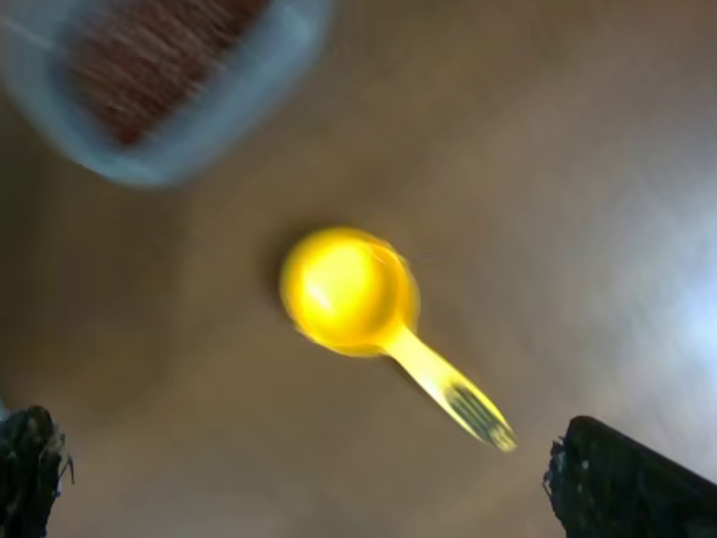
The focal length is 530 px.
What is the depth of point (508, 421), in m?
0.30
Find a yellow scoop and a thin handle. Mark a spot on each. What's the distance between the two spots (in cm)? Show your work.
Yellow scoop: at (347, 283), depth: about 31.1 cm
Thin handle: at (441, 381), depth: about 30.5 cm
Offset in the image plane: about 7.8 cm
Depth offset = 31.1 - 30.5 = 0.6 cm
Distance = sqrt(offset in the image plane^2 + depth offset^2) = sqrt(7.8^2 + 0.6^2) = 7.8 cm
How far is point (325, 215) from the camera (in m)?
0.32
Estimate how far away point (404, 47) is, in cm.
29.9
